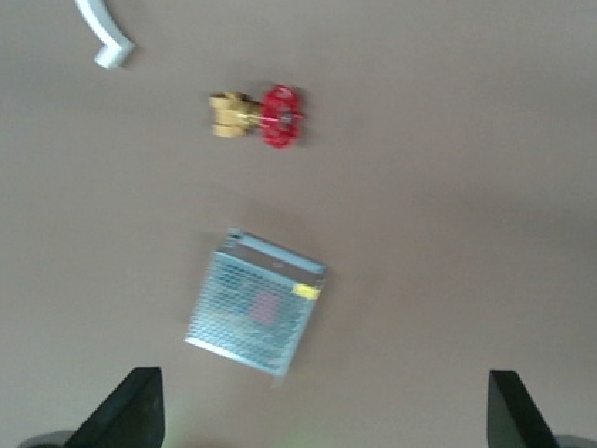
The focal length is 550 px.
**Depth order question: does point column 455, row 198 come after point column 4, row 161 going away from the camera? (Y/N)**
N

**How far into the scene is point column 151, row 115, counting from the camera? I need it in centimetres.**
50.8 centimeters

**Point column 125, row 228 — depth? I need it in centimetres.**
56.4 centimeters

**What's the distance from my viewpoint to point column 358, row 279? I need it in centimetres.**
53.3 centimeters

